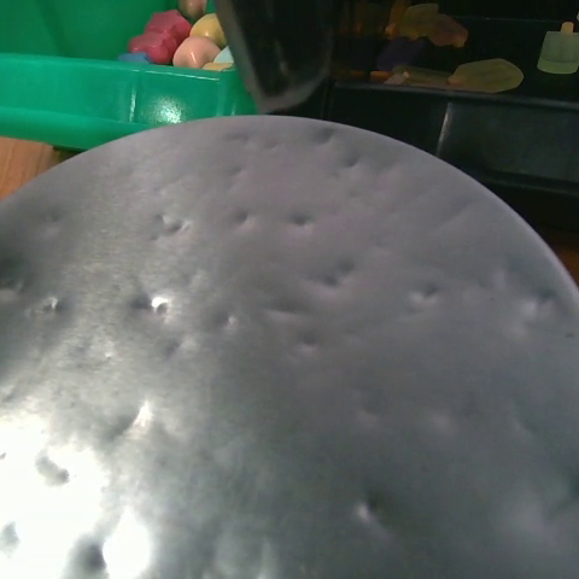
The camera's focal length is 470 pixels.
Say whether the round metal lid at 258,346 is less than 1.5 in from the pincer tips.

No

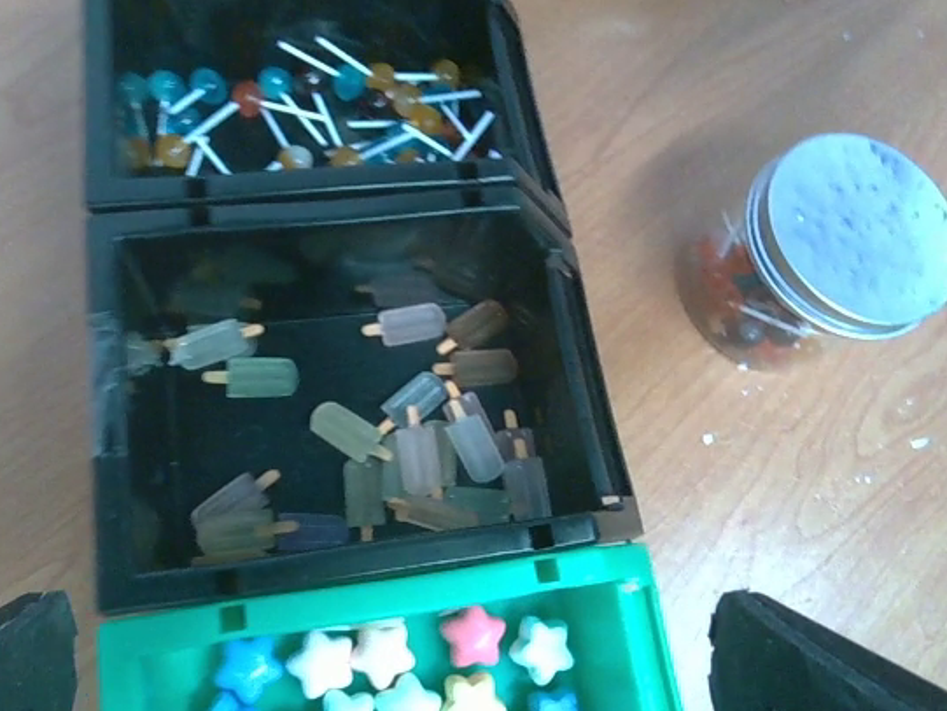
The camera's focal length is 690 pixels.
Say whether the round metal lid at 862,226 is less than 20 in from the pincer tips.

Yes

